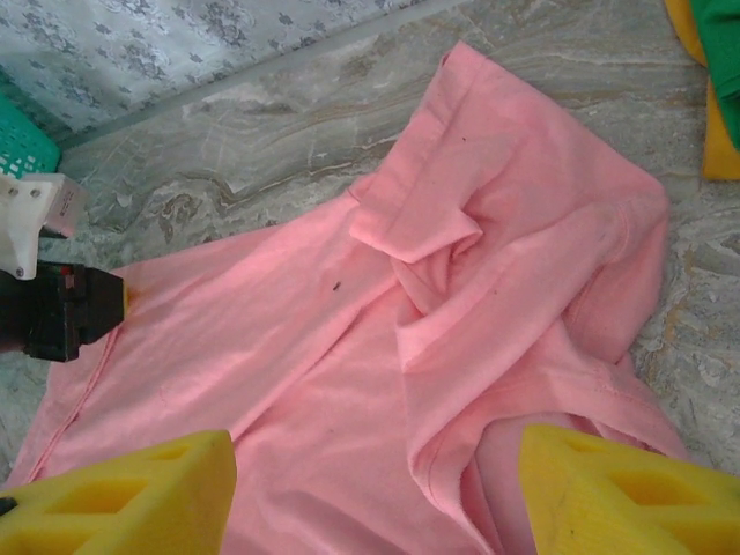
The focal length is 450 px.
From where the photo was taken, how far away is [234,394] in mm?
312

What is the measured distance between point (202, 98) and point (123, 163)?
0.391ft

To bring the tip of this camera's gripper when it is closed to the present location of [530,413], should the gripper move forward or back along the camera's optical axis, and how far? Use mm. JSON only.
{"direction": "forward", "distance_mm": 127}

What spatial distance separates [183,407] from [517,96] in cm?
31.4

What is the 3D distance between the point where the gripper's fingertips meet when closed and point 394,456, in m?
0.165

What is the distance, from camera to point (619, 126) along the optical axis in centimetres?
25.0

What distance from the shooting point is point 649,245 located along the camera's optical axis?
0.213 metres

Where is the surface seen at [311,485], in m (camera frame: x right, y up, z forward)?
(-0.035, -0.121, 0.263)

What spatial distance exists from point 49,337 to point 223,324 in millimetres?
115

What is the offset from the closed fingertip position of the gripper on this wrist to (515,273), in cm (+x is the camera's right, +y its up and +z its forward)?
(7.0, 3.8, 13.1)

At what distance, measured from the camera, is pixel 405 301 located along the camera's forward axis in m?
0.271

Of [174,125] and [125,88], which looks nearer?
[174,125]

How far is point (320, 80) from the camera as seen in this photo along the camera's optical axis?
0.383 meters

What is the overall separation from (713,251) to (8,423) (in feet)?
1.878

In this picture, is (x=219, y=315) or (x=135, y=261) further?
(x=135, y=261)

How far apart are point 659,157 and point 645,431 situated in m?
0.143

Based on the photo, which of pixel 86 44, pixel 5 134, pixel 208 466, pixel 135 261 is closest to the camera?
pixel 208 466

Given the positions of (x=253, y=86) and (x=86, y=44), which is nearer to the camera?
(x=253, y=86)

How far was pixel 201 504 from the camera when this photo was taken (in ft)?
0.260

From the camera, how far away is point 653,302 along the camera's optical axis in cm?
21.2

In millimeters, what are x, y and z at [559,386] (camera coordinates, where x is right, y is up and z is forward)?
(86, -50, 207)

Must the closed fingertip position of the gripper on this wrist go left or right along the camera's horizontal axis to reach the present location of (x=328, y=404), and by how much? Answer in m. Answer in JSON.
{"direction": "left", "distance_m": 0.027}

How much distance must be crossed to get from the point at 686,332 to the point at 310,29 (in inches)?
15.41

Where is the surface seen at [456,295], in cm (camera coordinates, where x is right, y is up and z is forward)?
(4.5, -0.9, 23.9)

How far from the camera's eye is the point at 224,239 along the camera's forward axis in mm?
370

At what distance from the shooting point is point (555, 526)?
78mm

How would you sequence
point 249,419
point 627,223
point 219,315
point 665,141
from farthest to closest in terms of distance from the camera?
point 219,315
point 249,419
point 665,141
point 627,223
